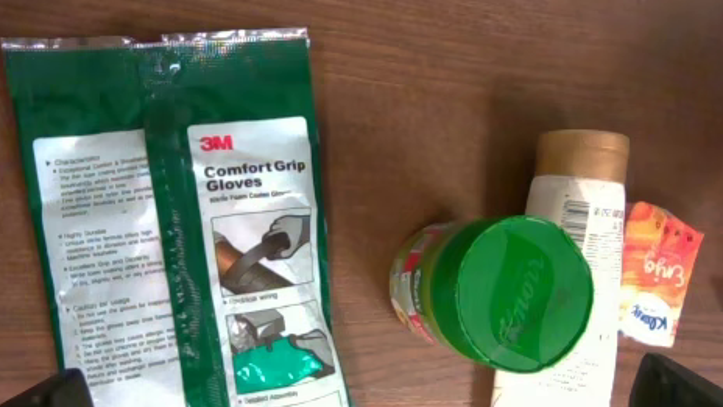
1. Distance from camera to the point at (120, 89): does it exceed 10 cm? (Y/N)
Y.
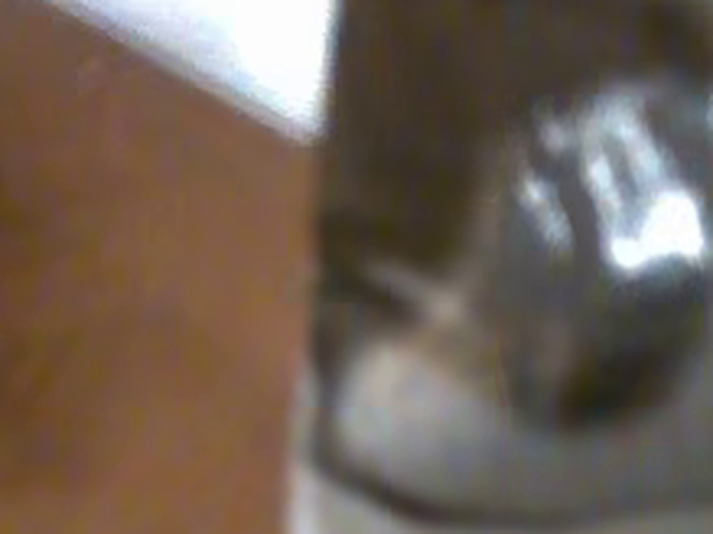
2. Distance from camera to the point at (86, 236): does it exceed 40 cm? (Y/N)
Y.
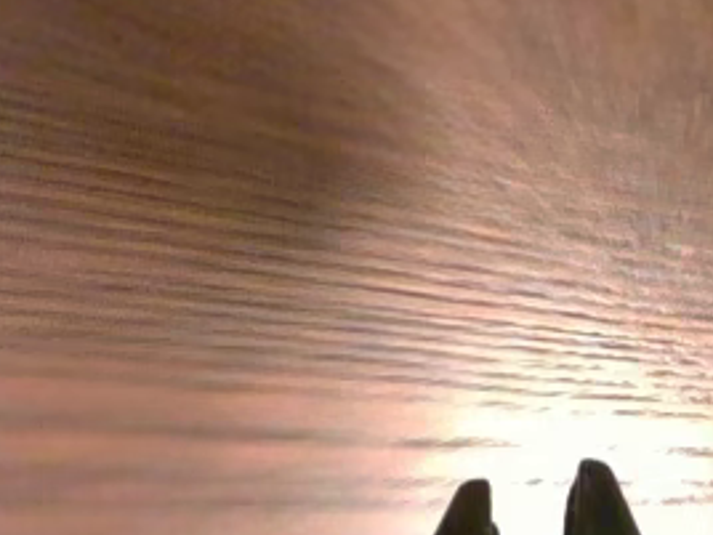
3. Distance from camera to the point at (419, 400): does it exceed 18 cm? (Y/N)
N.
